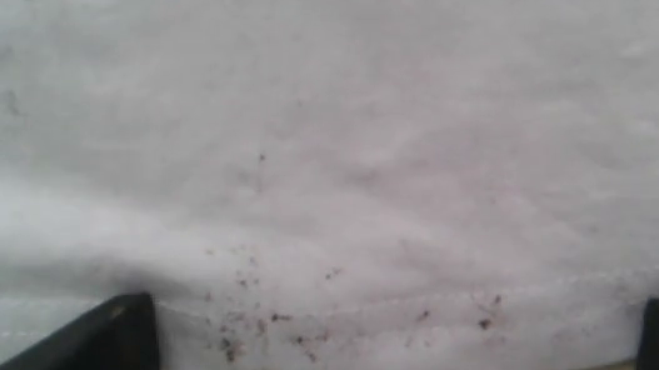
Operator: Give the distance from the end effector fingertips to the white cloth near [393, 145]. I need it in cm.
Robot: 3.8 cm
